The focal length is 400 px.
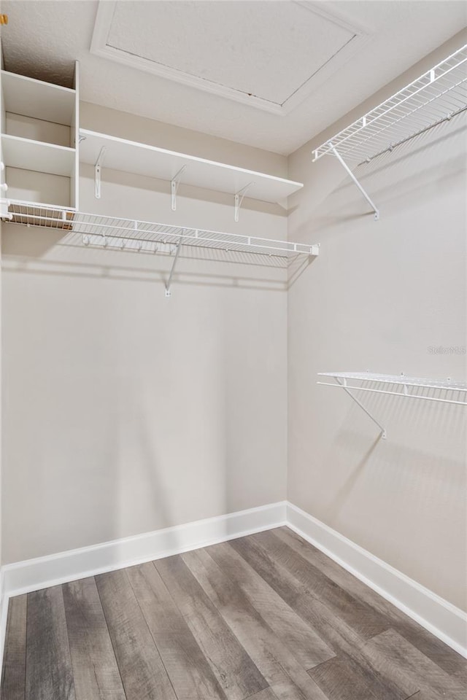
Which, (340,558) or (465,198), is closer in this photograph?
(465,198)

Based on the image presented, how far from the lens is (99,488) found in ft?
6.84

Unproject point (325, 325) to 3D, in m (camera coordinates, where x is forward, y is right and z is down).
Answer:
(2.33, 0.53, -0.14)

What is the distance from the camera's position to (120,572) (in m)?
2.08

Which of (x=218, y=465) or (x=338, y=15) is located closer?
(x=338, y=15)

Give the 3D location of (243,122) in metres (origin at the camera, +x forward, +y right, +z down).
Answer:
(2.21, 0.05, -1.25)

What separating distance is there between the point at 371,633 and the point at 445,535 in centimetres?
50

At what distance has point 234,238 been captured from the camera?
7.88 ft

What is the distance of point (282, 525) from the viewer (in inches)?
103

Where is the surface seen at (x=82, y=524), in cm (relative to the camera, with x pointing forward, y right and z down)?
(204, -76, 89)

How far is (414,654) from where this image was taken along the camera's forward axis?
5.08 feet

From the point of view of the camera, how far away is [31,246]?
1.93 m

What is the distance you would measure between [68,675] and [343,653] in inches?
40.2

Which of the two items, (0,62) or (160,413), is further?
(160,413)

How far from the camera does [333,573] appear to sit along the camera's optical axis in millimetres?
2070

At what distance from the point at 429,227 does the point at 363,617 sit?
170cm

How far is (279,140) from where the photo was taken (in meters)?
2.42

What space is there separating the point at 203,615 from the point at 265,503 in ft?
2.98

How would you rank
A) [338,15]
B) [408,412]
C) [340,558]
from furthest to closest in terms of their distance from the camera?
[340,558] → [408,412] → [338,15]

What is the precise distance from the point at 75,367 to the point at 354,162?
179 cm

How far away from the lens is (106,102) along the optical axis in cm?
203

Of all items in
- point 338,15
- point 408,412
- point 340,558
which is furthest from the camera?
point 340,558

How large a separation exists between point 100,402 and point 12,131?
135 cm
